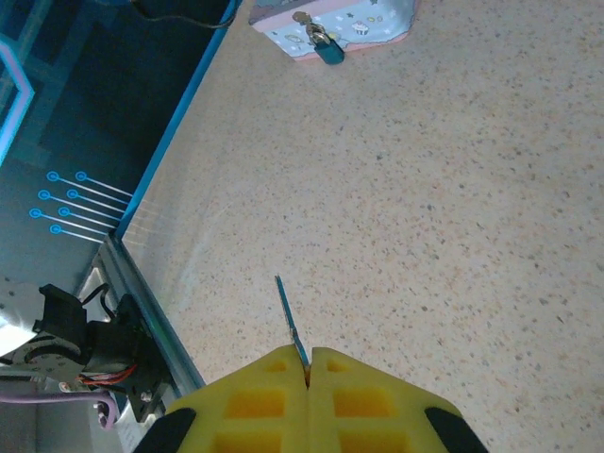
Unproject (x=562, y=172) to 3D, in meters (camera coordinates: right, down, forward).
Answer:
(0.157, -0.035, 0.222)

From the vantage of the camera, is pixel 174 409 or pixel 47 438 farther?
pixel 47 438

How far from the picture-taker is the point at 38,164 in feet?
2.064

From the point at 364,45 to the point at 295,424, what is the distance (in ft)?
1.285

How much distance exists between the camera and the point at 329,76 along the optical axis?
405mm

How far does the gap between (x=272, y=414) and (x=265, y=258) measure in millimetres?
312

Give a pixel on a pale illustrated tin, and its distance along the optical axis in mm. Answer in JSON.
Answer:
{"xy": [368, 21], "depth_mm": 335}

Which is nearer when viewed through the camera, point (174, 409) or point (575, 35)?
point (174, 409)

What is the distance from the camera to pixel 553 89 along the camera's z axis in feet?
0.788

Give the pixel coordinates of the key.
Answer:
(288,314)

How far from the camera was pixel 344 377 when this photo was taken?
75 mm

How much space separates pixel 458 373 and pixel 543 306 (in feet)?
0.208

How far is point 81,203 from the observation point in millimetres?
691

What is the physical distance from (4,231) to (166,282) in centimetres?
36.0

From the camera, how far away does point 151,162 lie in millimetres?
730

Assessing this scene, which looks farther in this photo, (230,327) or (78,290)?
(78,290)

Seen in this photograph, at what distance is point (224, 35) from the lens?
659mm

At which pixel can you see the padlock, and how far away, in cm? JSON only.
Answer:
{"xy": [327, 44], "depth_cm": 38.5}

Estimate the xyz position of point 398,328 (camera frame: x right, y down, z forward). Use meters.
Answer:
(0.067, 0.070, 0.261)

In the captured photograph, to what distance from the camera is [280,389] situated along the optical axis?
0.071 metres
